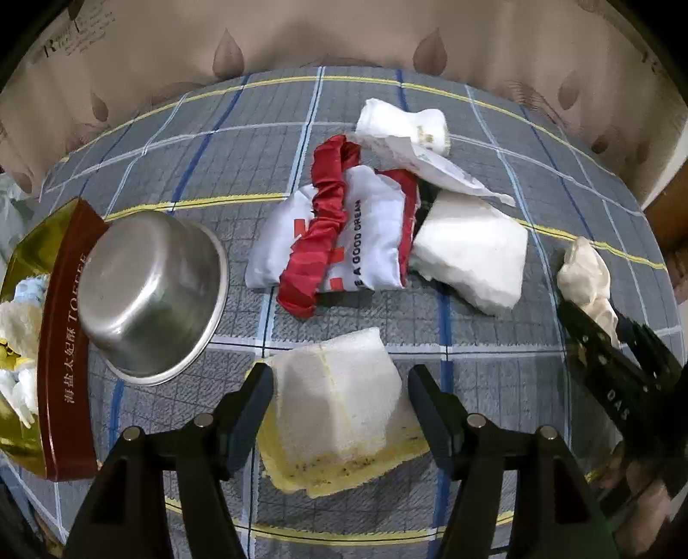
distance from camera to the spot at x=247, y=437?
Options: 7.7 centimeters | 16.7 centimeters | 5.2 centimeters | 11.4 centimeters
7.7 centimeters
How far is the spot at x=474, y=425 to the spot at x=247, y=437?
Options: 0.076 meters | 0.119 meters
0.076 meters
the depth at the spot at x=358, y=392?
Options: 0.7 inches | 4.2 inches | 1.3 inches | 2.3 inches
4.2 inches
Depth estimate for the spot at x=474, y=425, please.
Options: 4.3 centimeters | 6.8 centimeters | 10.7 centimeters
6.8 centimeters
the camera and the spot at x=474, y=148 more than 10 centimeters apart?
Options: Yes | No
Yes
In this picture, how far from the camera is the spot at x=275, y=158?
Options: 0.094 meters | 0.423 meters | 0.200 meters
0.200 meters
